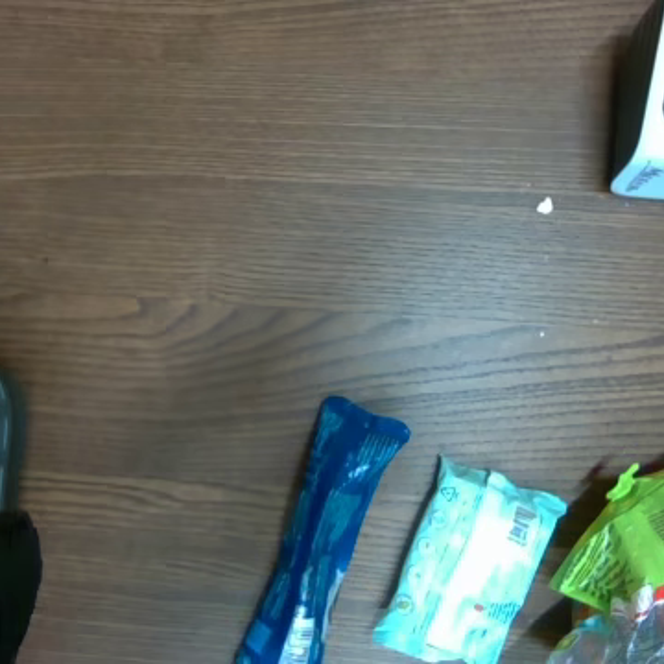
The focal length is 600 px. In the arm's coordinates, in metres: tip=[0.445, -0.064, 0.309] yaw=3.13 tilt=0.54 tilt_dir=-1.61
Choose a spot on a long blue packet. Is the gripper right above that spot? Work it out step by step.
Long blue packet: pixel (362, 439)
Where the gripper would land: (337, 425)
Error right in the image ≈ 0.016 m
Error up in the image ≈ -0.009 m
Image right, in the arm's axes = (cos(yaw), sin(yaw)) = (cos(3.13), sin(3.13)) = (-1.000, 0.012)
Image up, in the arm's axes = (-sin(yaw), cos(yaw)) = (-0.012, -1.000)
Move = error right × image right + error up × image up = 0.016 × (-1.000, 0.012) + (-0.009) × (-0.012, -1.000) = (-0.016, 0.009) m
Target = tip + move = (0.445, -0.064) + (-0.016, 0.009) = (0.429, -0.055) m
Length of the move = √((-0.016)² + 0.009²) = 0.018 m
Lined up (within 0.02 m)? 0.018 < 0.02, so yes
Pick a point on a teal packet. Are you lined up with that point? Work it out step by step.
Teal packet: pixel (487, 522)
Where the gripper would land: (337, 425)
Error right in the image ≈ 0.095 m
Error up in the image ≈ -0.059 m
Image right, in the arm's axes = (cos(yaw), sin(yaw)) = (cos(3.13), sin(3.13)) = (-1.000, 0.012)
Image up, in the arm's axes = (-sin(yaw), cos(yaw)) = (-0.012, -1.000)
Move = error right × image right + error up × image up = 0.095 × (-1.000, 0.012) + (-0.059) × (-0.012, -1.000) = (-0.094, 0.060) m
Target = tip + move = (0.445, -0.064) + (-0.094, 0.060) = (0.351, -0.004) m
Length of the move = √((-0.094)² + 0.060²) = 0.112 m
Lined up (within 0.02 m)? 0.112 ≥ 0.02, so no
